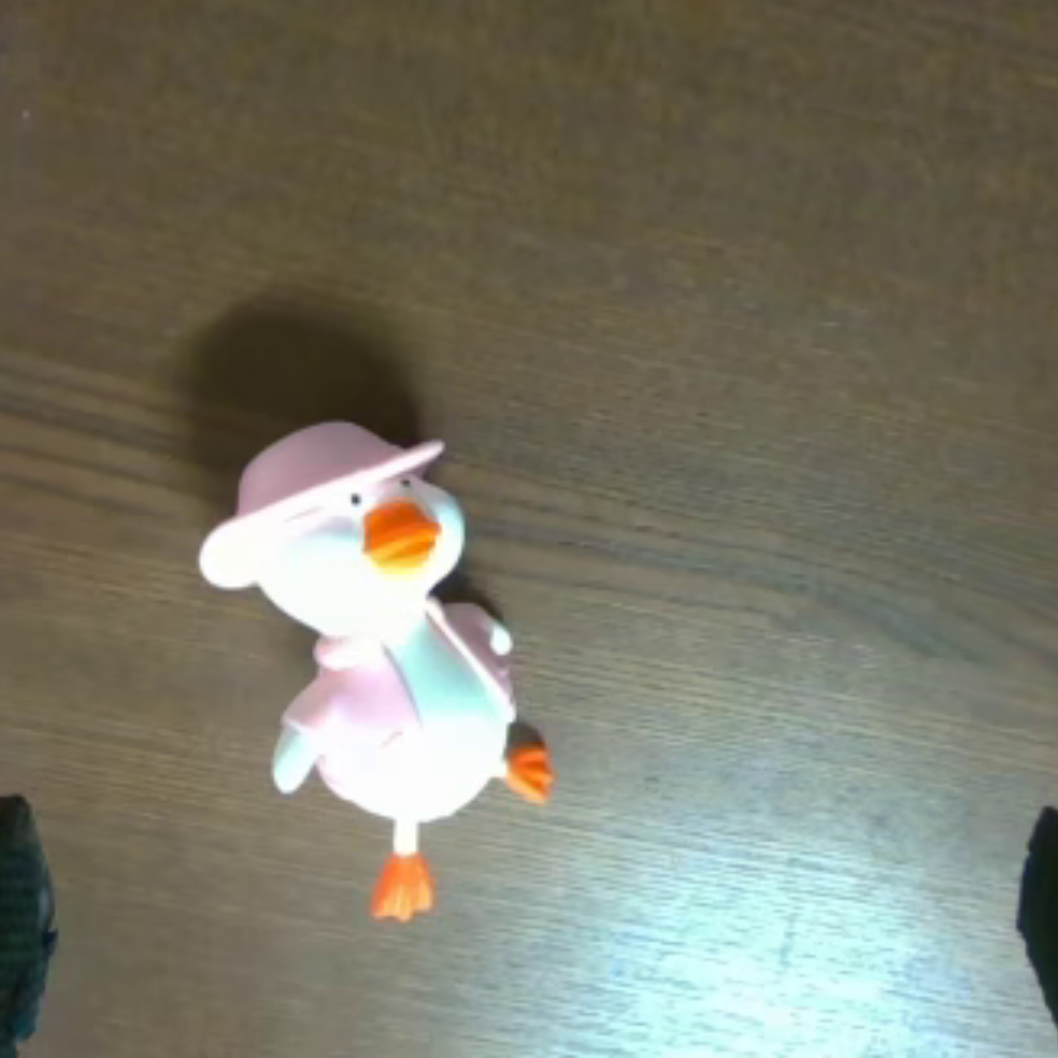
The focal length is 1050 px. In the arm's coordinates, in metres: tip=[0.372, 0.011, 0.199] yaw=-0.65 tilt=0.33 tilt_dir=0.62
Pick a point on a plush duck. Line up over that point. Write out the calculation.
Plush duck: at (340, 537)
Where the gripper would land: (480, 515)
Offset right in the picture ≈ -0.035 m
Offset up in the picture ≈ 0.003 m
Picture right, in the arm's axes = (cos(yaw), sin(yaw)) = (cos(-0.65), sin(-0.65)) = (0.796, -0.605)
Picture up, in the arm's axes = (-sin(yaw), cos(yaw)) = (0.605, 0.796)
Move = offset right × picture right + offset up × picture up = -0.035 × (0.796, -0.605) + 0.003 × (0.605, 0.796) = (-0.026, 0.024) m
Target = tip + move = (0.372, 0.011) + (-0.026, 0.024) = (0.346, 0.035) m
Length of the move = √((-0.026)² + 0.024²) = 0.035 m
Lined up to begin with (within 0.02 m)? 0.035 ≥ 0.02, so no
